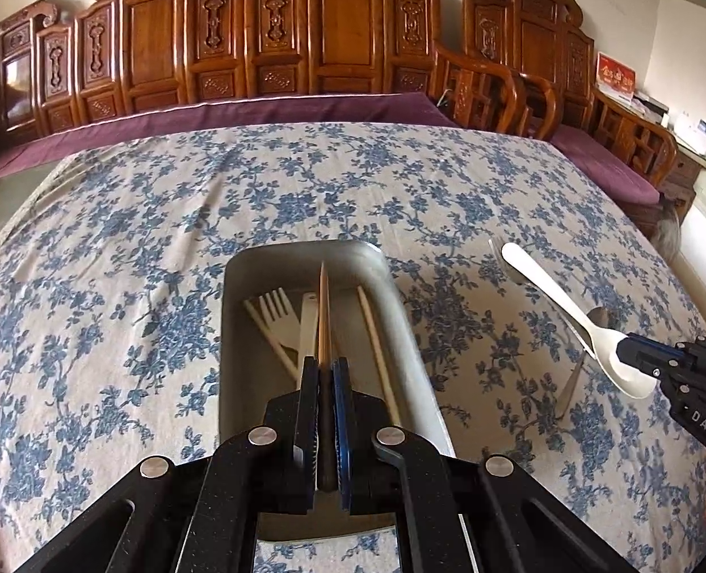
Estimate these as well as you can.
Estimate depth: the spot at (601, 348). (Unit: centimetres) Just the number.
19.9

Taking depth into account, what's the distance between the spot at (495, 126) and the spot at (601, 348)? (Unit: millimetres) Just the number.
805

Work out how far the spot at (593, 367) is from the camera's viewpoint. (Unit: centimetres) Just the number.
27.1

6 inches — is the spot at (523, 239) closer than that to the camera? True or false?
false

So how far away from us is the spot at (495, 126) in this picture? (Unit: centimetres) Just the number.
81.7

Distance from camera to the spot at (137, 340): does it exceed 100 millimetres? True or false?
true

